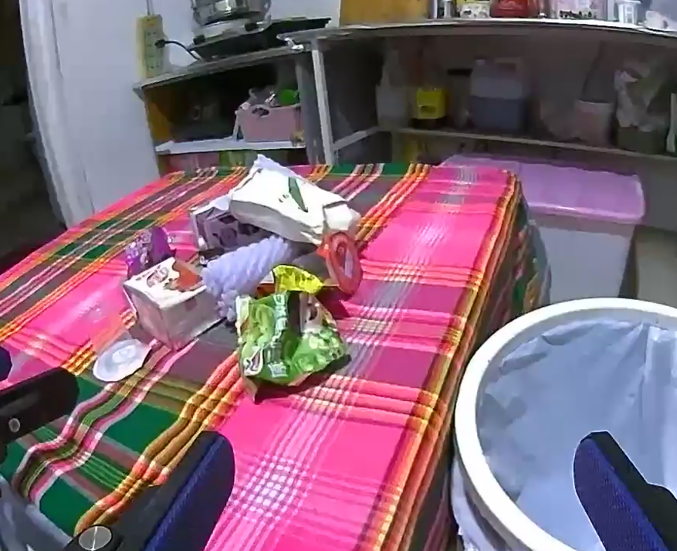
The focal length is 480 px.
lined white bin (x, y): 627,427
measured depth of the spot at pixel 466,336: 299 millimetres
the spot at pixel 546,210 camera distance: 940 millimetres
